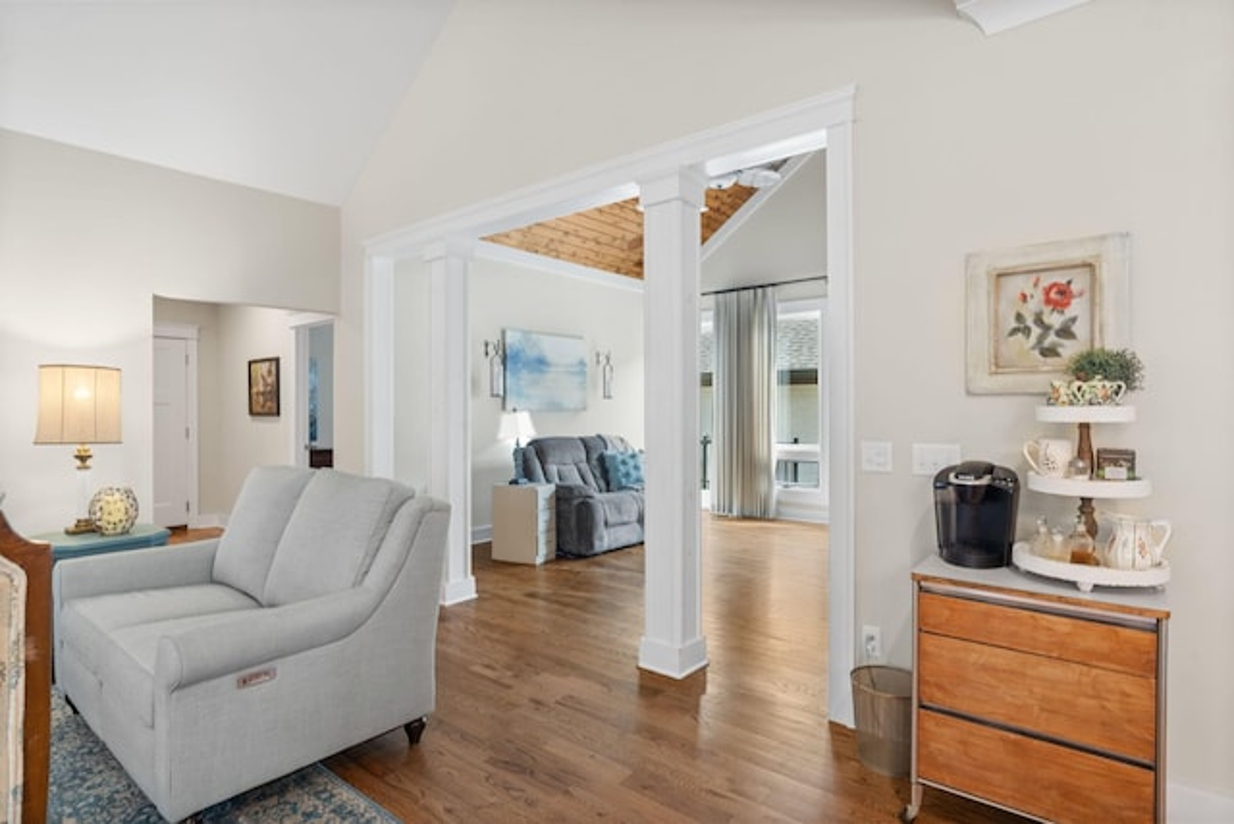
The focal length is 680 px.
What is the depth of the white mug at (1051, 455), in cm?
203.6
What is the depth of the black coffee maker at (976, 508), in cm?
212.1
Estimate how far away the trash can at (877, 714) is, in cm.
233.4
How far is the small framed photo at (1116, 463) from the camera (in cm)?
195.3
